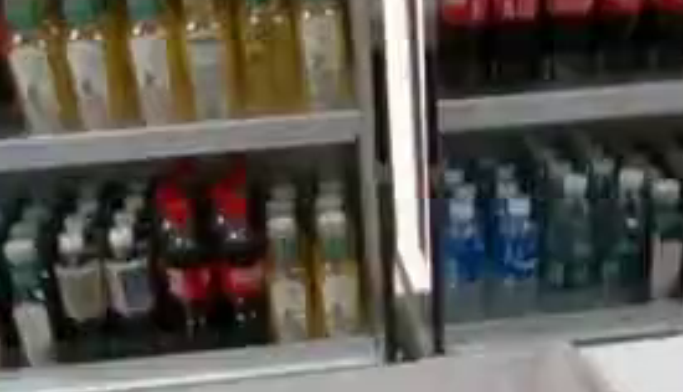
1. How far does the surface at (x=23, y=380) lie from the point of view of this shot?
Approx. 115.8 centimeters
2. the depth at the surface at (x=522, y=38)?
Approx. 110.4 centimeters
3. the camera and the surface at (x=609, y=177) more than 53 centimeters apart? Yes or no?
Yes
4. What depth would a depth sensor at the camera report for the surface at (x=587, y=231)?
Approx. 116.1 centimeters
